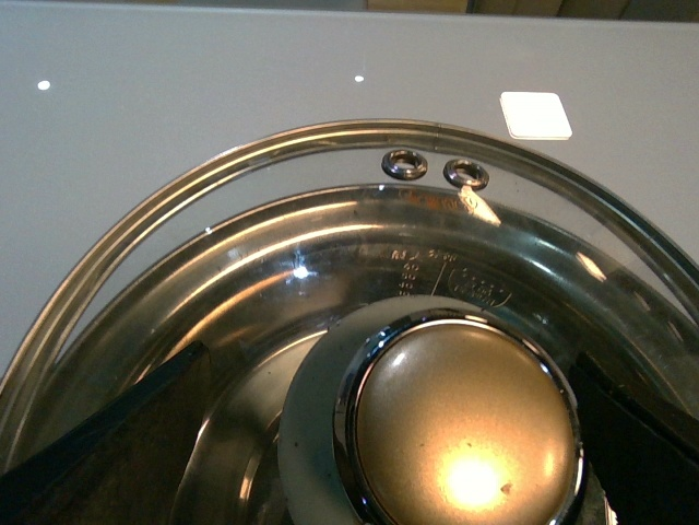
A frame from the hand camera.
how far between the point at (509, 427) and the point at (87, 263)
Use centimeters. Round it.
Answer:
14
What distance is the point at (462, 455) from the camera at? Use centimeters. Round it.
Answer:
7
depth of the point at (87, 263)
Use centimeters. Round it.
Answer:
15
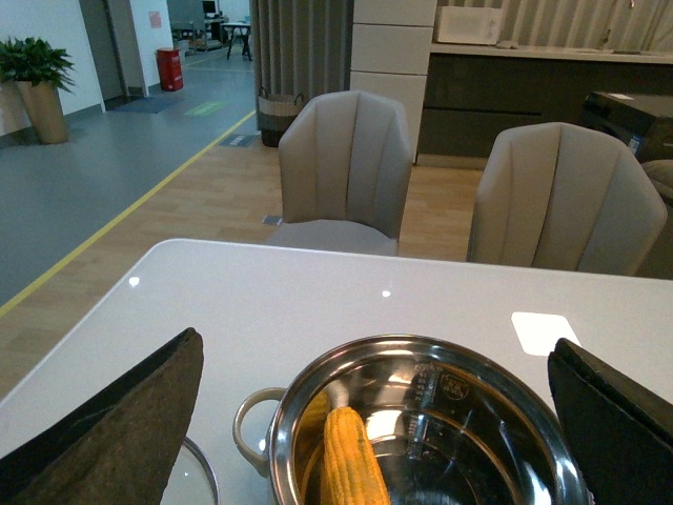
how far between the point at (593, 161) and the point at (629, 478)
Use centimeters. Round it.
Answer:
125
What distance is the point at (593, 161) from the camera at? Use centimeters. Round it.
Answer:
111
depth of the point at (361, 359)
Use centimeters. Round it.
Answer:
41
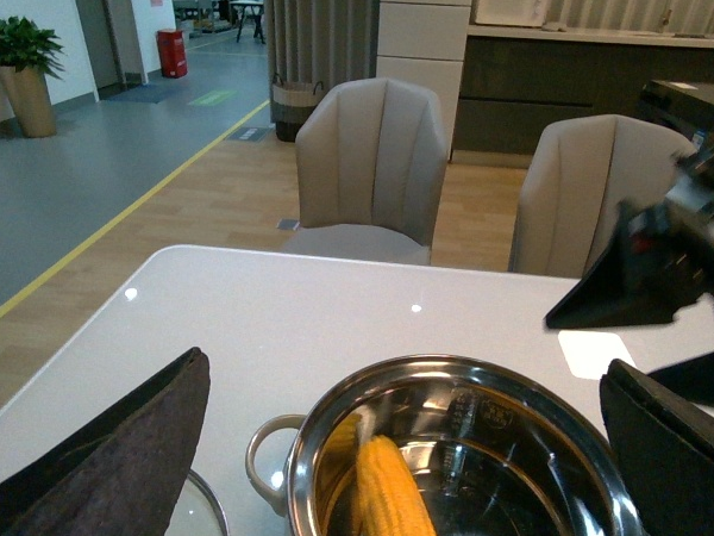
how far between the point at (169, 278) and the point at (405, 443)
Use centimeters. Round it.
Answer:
54
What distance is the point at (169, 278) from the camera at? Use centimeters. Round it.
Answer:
80
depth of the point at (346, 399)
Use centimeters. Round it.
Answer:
39
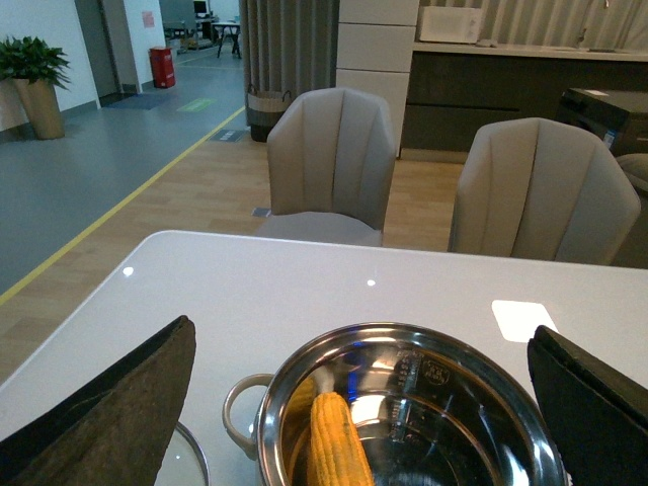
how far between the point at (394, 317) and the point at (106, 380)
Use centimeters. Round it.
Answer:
61
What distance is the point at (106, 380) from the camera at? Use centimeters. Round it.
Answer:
7
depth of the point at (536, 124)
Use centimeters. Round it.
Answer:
113
